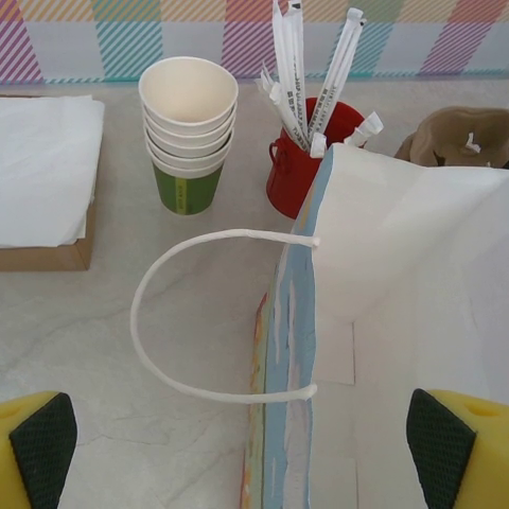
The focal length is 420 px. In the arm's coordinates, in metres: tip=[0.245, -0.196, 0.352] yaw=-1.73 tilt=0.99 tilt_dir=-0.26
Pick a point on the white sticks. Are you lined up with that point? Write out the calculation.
White sticks: pixel (298, 74)
Where the gripper would land if lowered vertically: (184, 478)
Error right in the image ≈ 0.092 m
Error up in the image ≈ 0.373 m
Image right, in the arm's axes = (cos(yaw), sin(yaw)) = (cos(-1.73), sin(-1.73)) = (-0.159, -0.987)
Image up, in the arm's axes = (-sin(yaw), cos(yaw)) = (0.987, -0.159)
Move = error right × image right + error up × image up = 0.092 × (-0.159, -0.987) + 0.373 × (0.987, -0.159) = (0.354, -0.150) m
New position = tip + move = (0.245, -0.196) + (0.354, -0.150) = (0.599, -0.346) m
Distance to move = √(0.354² + (-0.150)²) = 0.384 m
Lined up (within 0.02 m)? 0.384 ≥ 0.02, so no
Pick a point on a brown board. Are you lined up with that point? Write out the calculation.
Brown board: pixel (11, 255)
Where the gripper would land if lowered vertically: (184, 478)
Error right in the image ≈ -0.187 m
Error up in the image ≈ 0.196 m
Image right, in the arm's axes = (cos(yaw), sin(yaw)) = (cos(-1.73), sin(-1.73)) = (-0.159, -0.987)
Image up, in the arm's axes = (-sin(yaw), cos(yaw)) = (0.987, -0.159)
Move = error right × image right + error up × image up = -0.187 × (-0.159, -0.987) + 0.196 × (0.987, -0.159) = (0.223, 0.153) m
New position = tip + move = (0.245, -0.196) + (0.223, 0.153) = (0.468, -0.043) m
Distance to move = √(0.223² + 0.153²) = 0.270 m
Lined up (within 0.02 m)? 0.270 ≥ 0.02, so no
